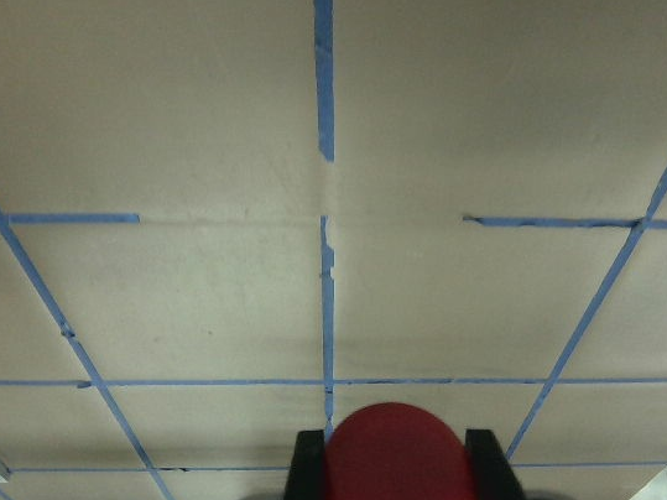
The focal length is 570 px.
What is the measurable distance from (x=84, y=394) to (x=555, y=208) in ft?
1.595

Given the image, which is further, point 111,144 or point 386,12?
point 111,144

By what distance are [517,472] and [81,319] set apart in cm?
58.2

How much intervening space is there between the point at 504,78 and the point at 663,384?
1.450 ft

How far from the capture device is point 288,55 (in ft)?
1.025

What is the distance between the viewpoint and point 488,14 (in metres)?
0.298

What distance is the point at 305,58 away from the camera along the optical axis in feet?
1.030

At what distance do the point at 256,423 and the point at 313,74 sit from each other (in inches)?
17.25

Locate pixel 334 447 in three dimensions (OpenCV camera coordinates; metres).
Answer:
(0.000, 0.047, 0.137)

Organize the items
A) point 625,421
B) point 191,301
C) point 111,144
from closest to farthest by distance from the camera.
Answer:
point 111,144
point 191,301
point 625,421

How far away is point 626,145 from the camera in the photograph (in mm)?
360

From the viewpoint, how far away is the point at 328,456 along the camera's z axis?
13.7cm

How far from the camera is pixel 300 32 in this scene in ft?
0.995

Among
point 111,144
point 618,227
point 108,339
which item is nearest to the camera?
point 111,144

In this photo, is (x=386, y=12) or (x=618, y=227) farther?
(x=618, y=227)

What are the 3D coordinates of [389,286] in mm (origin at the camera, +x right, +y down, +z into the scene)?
(45, 29, 461)

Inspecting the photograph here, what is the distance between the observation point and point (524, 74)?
323mm

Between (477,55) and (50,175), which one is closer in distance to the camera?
(477,55)

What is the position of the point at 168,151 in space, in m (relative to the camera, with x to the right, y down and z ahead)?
(-0.103, -0.061, 0.363)

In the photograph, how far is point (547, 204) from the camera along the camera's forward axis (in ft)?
1.298

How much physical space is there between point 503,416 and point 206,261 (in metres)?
0.393

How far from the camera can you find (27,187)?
0.387 metres

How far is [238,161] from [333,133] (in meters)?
0.065
